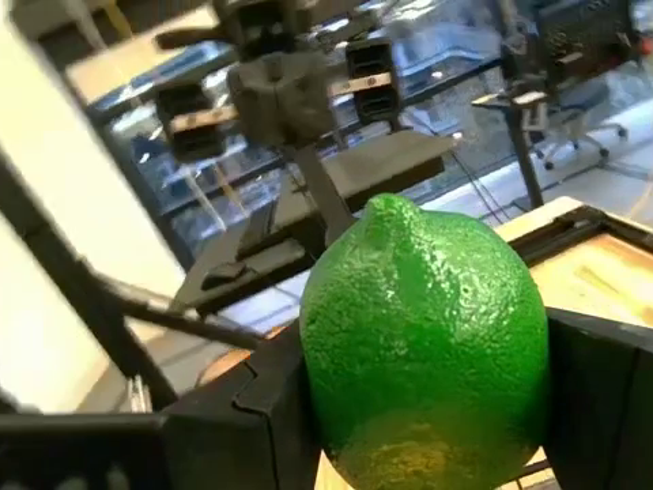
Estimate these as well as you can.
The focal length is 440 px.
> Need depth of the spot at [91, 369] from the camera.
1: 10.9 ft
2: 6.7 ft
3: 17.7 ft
1: 10.9 ft
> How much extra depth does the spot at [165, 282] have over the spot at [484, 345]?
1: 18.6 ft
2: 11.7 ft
2: 11.7 ft
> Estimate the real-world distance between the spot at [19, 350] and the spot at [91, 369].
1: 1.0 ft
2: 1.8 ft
2: 1.8 ft
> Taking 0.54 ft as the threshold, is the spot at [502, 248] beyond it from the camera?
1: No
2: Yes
1: No
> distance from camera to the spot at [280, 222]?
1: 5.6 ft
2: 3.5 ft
2: 3.5 ft
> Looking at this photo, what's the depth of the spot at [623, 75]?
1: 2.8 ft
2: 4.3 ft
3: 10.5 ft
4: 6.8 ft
3: 10.5 ft
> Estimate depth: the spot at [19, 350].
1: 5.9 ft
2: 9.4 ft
2: 9.4 ft
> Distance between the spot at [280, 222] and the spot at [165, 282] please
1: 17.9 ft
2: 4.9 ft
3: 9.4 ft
3: 9.4 ft
